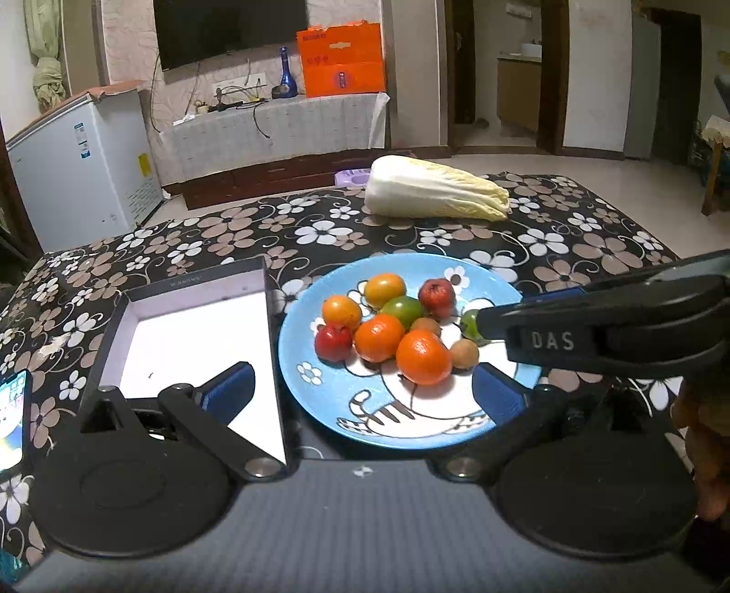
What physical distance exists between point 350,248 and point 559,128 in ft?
8.599

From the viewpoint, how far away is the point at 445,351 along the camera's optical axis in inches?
9.24

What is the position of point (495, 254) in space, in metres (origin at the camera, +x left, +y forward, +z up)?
(-0.159, 0.394, 0.039)

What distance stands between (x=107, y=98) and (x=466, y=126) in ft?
9.790

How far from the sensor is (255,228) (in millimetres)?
495

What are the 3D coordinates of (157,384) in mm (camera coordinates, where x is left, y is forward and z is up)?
(190, 262, -90)

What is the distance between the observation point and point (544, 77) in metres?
2.074

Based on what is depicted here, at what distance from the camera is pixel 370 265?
336 mm

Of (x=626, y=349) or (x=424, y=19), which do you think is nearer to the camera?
(x=626, y=349)

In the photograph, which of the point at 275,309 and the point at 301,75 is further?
the point at 301,75

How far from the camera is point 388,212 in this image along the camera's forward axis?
0.467 m

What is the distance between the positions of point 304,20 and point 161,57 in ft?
3.009

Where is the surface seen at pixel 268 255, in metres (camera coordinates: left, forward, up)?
(0.126, 0.432, 0.041)

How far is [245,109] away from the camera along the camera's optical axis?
1528 mm

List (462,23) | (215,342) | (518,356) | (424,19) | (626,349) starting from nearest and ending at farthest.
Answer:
(626,349), (518,356), (215,342), (424,19), (462,23)

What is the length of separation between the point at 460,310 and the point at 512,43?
145.88 inches

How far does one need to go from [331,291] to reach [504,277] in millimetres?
191

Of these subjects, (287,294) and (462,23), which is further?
(462,23)

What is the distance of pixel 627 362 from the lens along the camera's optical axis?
69 mm

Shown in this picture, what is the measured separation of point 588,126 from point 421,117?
150.5cm

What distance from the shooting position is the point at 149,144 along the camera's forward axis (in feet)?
5.931

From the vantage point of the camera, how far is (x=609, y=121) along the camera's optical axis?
2120 millimetres

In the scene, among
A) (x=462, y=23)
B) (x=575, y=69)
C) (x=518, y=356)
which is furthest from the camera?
(x=462, y=23)
